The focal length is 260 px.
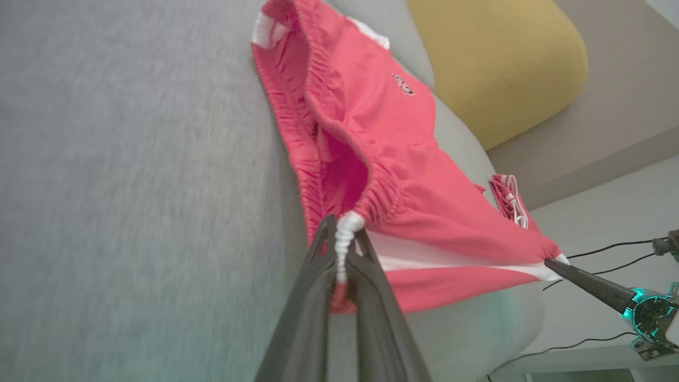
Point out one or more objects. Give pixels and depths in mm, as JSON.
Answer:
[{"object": "yellow cushion", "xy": [498, 58], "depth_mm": 670}]

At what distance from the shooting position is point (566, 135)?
0.766 metres

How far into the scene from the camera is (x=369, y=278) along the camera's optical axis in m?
0.075

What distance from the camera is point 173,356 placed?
0.093 metres

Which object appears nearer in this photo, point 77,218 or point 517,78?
point 77,218

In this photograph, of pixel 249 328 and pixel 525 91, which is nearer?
pixel 249 328

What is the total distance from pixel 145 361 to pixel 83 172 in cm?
7.1

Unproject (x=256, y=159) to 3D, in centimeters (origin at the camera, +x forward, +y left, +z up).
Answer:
(14.3, 4.5, 2.4)

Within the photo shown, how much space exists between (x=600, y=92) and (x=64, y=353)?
44.62 inches

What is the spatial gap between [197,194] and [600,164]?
40.60 inches

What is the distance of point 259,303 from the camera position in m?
0.119

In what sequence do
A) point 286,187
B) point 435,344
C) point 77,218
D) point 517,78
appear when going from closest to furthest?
point 77,218 < point 286,187 < point 435,344 < point 517,78

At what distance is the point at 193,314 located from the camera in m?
0.101

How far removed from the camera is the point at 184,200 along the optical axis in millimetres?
112

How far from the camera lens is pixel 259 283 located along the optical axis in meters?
0.121

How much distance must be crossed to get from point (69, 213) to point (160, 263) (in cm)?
3.4

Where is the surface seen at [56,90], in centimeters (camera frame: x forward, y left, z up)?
(9.4, 10.9, 4.3)

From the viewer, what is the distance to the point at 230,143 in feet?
0.444
